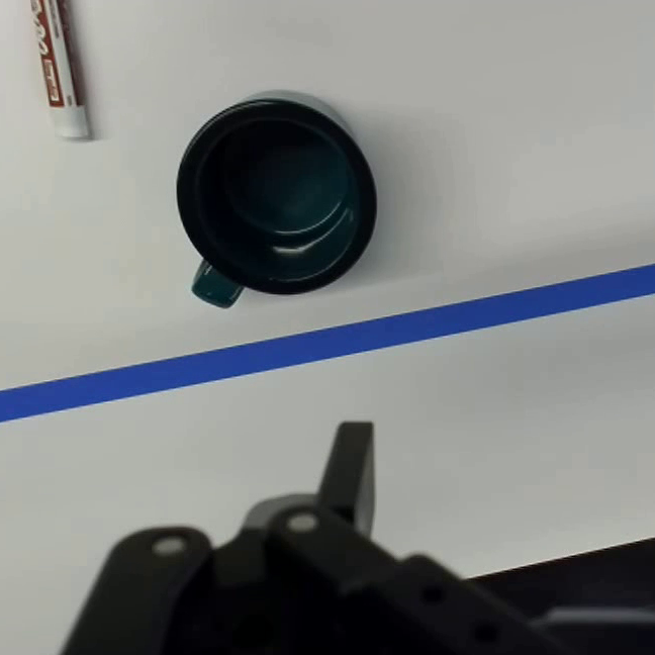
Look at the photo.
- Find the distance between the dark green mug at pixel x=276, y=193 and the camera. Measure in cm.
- The distance between the lens and the dark green mug at pixel x=276, y=193 is 46.7 cm.
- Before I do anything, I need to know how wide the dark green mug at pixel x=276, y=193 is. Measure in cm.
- Width-wise, the dark green mug at pixel x=276, y=193 comes in at 10.3 cm.
